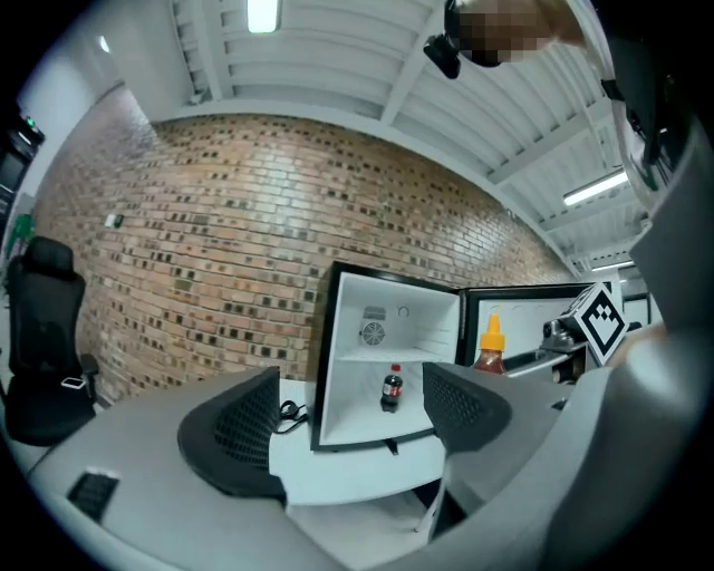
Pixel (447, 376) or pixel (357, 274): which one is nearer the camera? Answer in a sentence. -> Pixel (447, 376) is in front.
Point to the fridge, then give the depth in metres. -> (413, 313), 0.645m
